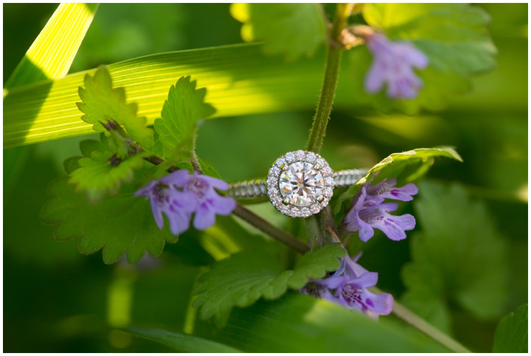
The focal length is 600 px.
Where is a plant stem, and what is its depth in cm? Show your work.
Pixel: (397, 307)
Edges: (236, 206), (469, 351)
Size in pixels = sqrt((469 - 236)**2 + (351 - 206)**2) = 274 px
Actual size ~ 4.2 cm
Distance = focal length * actual size / size in pixels = 600 * 4.2 / 274 = 9.2 cm
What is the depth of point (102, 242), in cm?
8.1
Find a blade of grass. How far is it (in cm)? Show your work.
Pixel: (154, 82)
Edges: (3, 111), (346, 73)
Size in pixels = sqrt((346 - 3)**2 + (111 - 73)**2) = 345 px
Actual size ~ 5.5 cm
Distance = focal length * actual size / size in pixels = 600 * 5.5 / 345 = 9.6 cm
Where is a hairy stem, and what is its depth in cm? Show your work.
Pixel: (328, 79)
Edges: (314, 151), (344, 3)
Size in pixels = sqrt((344 - 314)**2 + (151 - 3)**2) = 151 px
Actual size ~ 1.9 cm
Distance = focal length * actual size / size in pixels = 600 * 1.9 / 151 = 7.5 cm
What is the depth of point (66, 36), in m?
0.093
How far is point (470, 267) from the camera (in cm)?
12.0
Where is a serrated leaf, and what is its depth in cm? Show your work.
Pixel: (259, 277)
Edges: (192, 294), (346, 252)
Size in pixels = sqrt((346 - 192)**2 + (294 - 252)**2) = 160 px
Actual size ~ 2.1 cm
Distance = focal length * actual size / size in pixels = 600 * 2.1 / 160 = 7.9 cm
